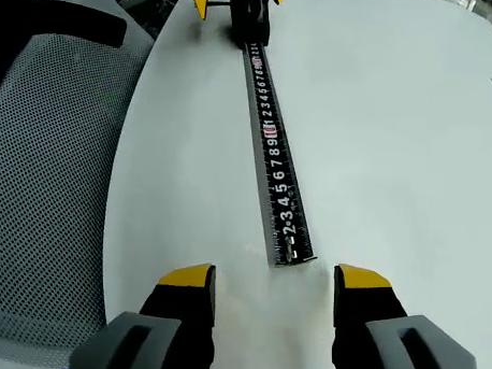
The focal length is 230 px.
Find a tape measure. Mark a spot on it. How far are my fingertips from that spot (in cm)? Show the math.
Where the fingertips would meet: pixel (282, 258), depth ≈ 12.5 cm
Tape measure: pixel (277, 182), depth ≈ 16.4 cm
Ahead = object depth - fingertip depth = 16.4 - 12.5 = 3.9 cm
Right of the fingertips ≈ -0.2 cm
Down from the fingertips ≈ -4.1 cm
Total distance = sqrt(ahead^2 + right^2 + down^2) = sqrt(3.9^2 + (-0.2)^2 + (-4.1)^2) = 5.7 cm
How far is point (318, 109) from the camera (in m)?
0.209
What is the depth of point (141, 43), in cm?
28.9
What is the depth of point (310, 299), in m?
0.128
